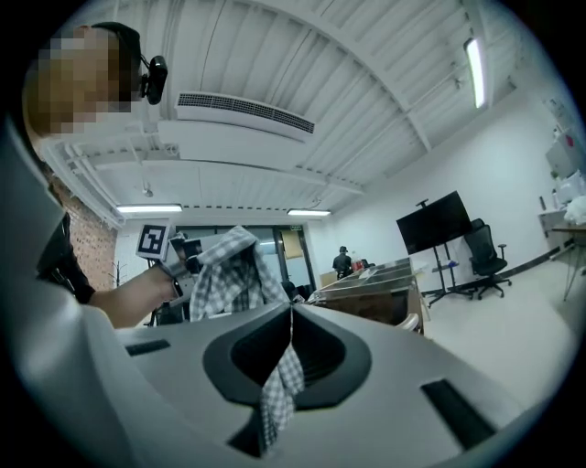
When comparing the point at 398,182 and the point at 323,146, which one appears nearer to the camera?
the point at 323,146

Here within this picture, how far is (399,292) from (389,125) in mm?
2469

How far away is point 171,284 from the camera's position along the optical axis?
19.8cm

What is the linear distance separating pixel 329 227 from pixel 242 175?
2981 millimetres

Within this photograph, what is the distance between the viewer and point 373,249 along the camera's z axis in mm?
3125

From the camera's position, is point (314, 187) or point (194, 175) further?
point (314, 187)

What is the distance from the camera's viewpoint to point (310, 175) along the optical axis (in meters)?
2.420

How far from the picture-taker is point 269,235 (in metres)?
3.815

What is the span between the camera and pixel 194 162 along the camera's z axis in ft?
4.842

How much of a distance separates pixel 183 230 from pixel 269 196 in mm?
2260

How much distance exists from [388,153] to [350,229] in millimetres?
2146

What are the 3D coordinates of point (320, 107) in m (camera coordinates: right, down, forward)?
(0.346, -1.535, 1.342)

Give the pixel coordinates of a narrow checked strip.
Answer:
(278, 383)

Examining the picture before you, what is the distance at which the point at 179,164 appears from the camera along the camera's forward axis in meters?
1.405

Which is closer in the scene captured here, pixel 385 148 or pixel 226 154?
pixel 226 154

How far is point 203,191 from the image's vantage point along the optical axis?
7.647 feet

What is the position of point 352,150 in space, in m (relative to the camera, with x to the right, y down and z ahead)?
(1.040, -1.435, 2.114)

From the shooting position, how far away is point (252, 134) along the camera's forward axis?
124.7 cm
